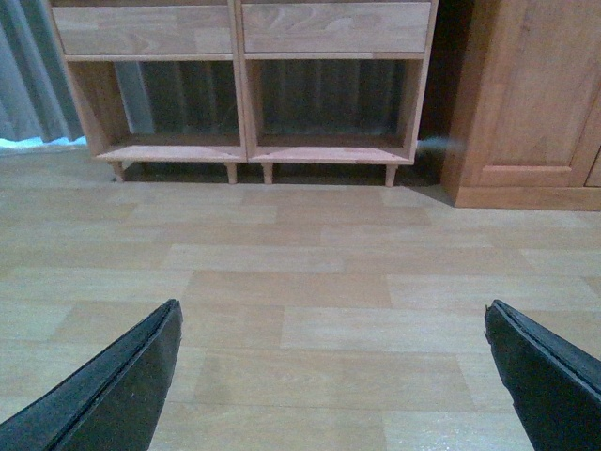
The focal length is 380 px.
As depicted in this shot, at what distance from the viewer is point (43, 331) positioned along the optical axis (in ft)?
2.580

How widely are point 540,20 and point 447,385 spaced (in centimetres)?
93.7

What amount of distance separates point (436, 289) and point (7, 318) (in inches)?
38.63

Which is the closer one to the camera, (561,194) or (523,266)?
(523,266)

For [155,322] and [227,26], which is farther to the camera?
[227,26]

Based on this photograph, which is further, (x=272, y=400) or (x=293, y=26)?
(x=293, y=26)

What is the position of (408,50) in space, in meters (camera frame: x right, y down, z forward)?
(0.323, -0.542, 1.120)

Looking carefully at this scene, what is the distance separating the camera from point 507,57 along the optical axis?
1001 mm

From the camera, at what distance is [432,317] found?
825 millimetres

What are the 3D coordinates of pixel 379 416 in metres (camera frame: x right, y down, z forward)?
(0.133, 0.314, 0.625)

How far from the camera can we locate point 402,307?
2.791 ft

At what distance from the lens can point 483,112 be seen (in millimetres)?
1080

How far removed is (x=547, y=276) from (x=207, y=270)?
2.846 feet

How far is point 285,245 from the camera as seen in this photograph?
1057 millimetres

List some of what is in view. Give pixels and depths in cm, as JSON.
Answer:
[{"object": "shelf", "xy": [244, 150], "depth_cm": 137.0}]

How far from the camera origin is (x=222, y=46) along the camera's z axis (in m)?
1.138

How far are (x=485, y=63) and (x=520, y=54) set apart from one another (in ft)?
0.288

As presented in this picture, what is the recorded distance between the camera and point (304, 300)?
34.37 inches
